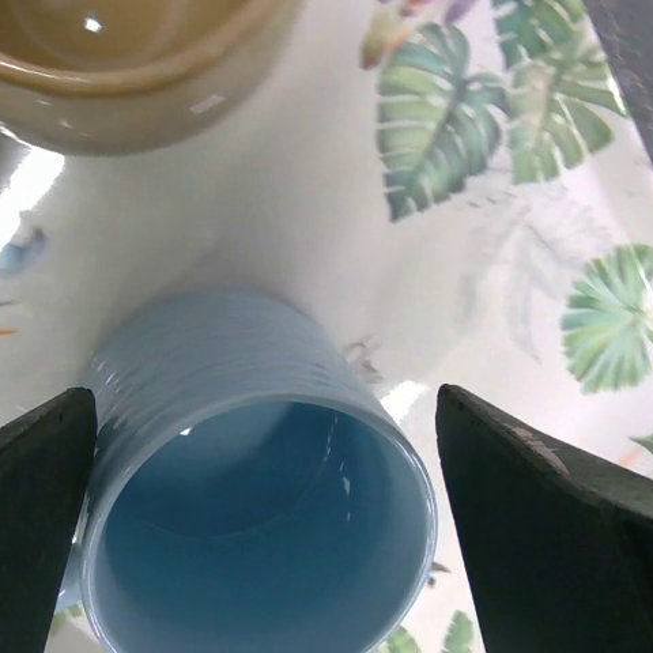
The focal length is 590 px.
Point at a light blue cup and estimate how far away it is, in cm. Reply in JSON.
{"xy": [259, 531], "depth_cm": 20.2}
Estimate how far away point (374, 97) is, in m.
0.208
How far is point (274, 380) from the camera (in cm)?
14.2
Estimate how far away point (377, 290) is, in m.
0.228
